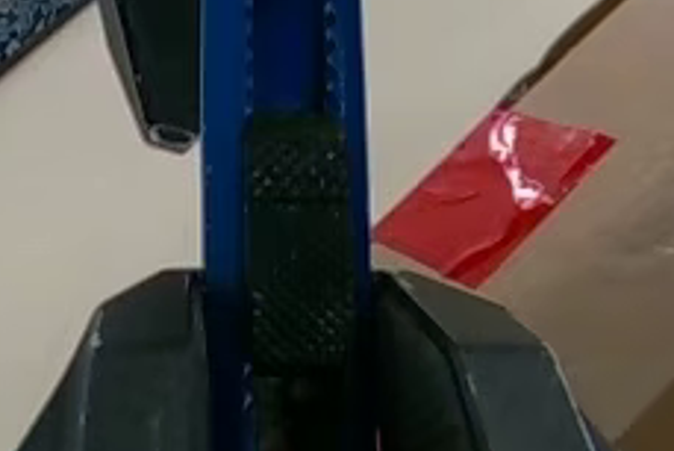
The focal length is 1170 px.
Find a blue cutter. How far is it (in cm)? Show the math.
Pixel: (281, 86)
Edges: (202, 131), (367, 127)
Apparent span = √((367 − 202)² + (131 − 127)²) = 165 px
Real span ≈ 1.4 cm
Distance = focal length × real span ÷ apparent span = 1170 × 1.4 ÷ 165 = 9.9 cm
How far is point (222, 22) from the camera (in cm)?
10.3
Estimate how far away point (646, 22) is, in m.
0.238
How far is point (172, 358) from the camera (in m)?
0.076
